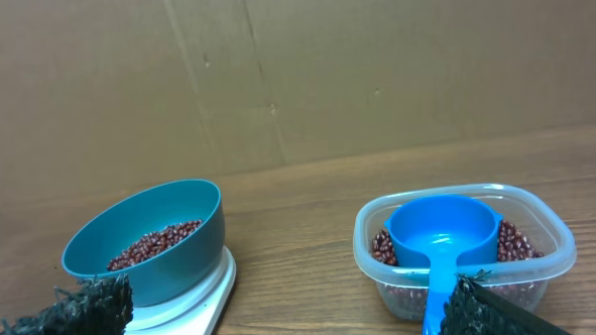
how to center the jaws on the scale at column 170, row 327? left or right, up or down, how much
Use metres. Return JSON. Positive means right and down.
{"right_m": -0.117, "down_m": 0.189}
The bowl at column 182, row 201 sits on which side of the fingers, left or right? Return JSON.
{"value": "left"}
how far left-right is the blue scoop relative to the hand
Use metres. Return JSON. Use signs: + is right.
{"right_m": 0.134}
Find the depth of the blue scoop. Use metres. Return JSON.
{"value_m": 0.294}
